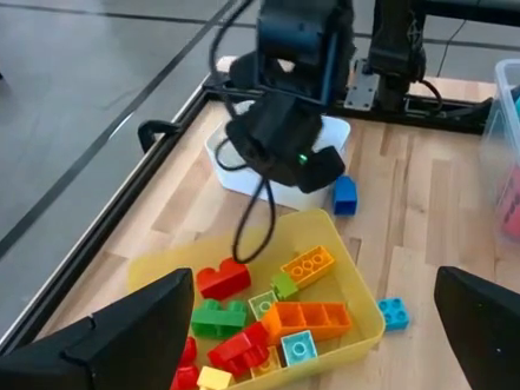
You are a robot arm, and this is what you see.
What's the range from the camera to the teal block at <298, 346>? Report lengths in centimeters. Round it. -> roughly 40 cm
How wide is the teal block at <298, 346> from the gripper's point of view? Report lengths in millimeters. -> roughly 32 mm
